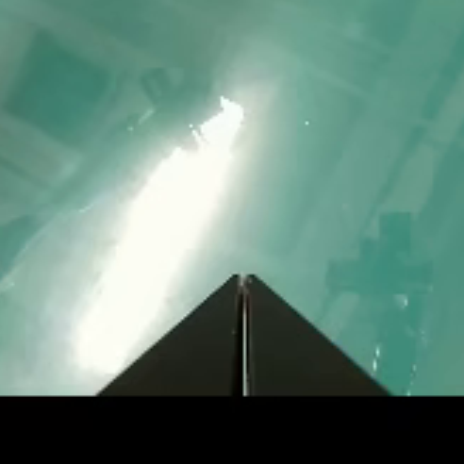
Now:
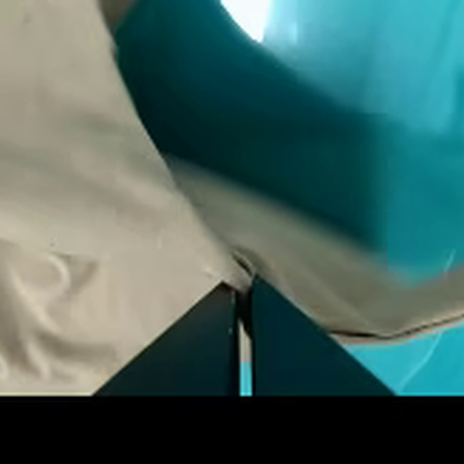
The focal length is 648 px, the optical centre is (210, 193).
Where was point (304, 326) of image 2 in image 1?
on the gripper
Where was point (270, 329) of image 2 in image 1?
on the gripper
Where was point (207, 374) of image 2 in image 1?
on the gripper
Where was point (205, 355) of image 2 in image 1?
on the gripper
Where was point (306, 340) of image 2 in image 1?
on the gripper
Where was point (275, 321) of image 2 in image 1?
on the gripper
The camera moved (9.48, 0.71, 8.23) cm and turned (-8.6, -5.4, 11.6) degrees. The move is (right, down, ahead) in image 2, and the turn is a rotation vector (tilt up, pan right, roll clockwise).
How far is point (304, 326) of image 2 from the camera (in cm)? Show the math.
Match in image 1: it moves with the camera, so can't triangulate
Estimated depth ≈ 13.0 cm
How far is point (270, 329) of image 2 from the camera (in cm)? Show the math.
Match in image 1: it moves with the camera, so can't triangulate
Estimated depth ≈ 12.9 cm
